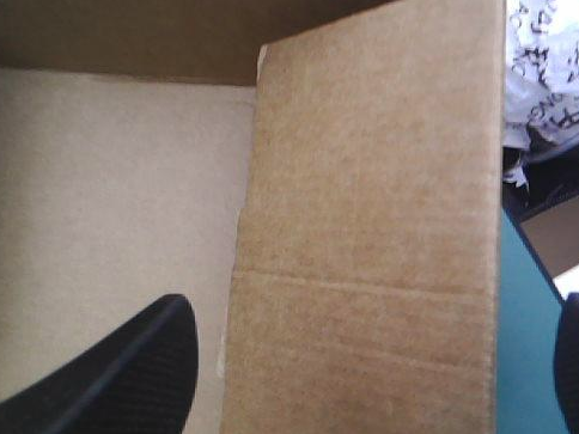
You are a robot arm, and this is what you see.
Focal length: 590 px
- By how much, and which way, is the box at (119, 148) off to the side of the gripper?
Options: 11.4 cm left | 11.4 cm right
- 11.4 cm left
